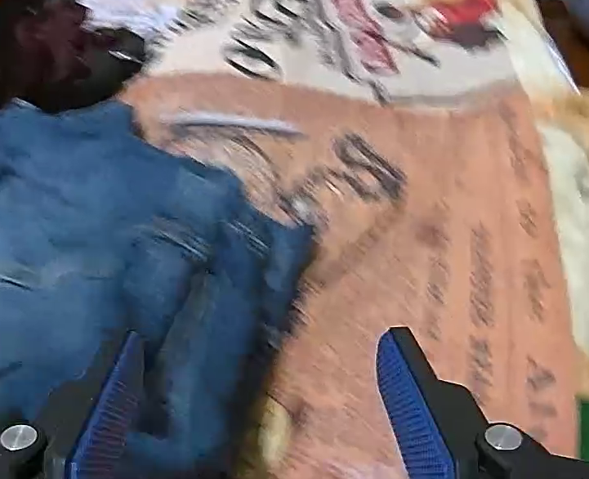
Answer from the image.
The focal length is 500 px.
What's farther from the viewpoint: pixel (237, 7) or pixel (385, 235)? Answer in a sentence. Pixel (237, 7), it's more distant.
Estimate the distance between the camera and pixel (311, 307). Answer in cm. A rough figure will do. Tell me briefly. Looks like 27 centimeters.
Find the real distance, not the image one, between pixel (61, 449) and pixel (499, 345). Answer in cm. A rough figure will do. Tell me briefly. About 21 centimeters.
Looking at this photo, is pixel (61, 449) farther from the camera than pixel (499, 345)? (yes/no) no
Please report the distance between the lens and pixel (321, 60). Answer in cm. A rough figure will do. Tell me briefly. Estimated at 46 centimeters.
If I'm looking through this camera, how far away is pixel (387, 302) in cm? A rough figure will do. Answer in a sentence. It's roughly 26 centimeters from the lens.
